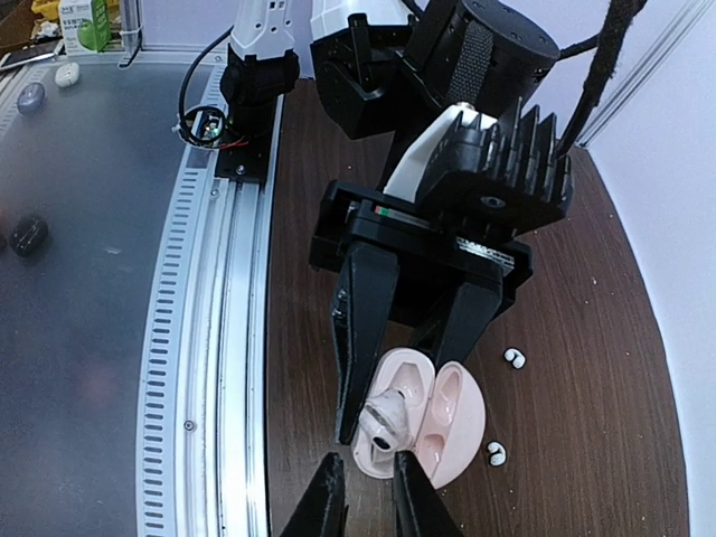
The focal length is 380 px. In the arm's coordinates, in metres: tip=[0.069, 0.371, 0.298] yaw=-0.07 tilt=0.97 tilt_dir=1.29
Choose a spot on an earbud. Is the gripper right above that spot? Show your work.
Earbud: at (498, 453)
Going straight down, the gripper lands at: (287, 467)
Offset right in the picture ≈ 0.239 m
Offset up in the picture ≈ 0.006 m
Picture right, in the arm's axes = (cos(yaw), sin(yaw)) = (cos(-0.07), sin(-0.07)) = (0.998, -0.070)
Picture up, in the arm's axes = (-sin(yaw), cos(yaw)) = (0.070, 0.998)
Move = offset right × picture right + offset up × picture up = 0.239 × (0.998, -0.070) + 0.006 × (0.070, 0.998) = (0.239, -0.011) m
Target = tip + move = (0.069, 0.371) + (0.239, -0.011) = (0.308, 0.360) m
Distance to move = √(0.239² + (-0.011)²) = 0.239 m
Lined up (within 0.02 m)? 0.239 ≥ 0.02, so no
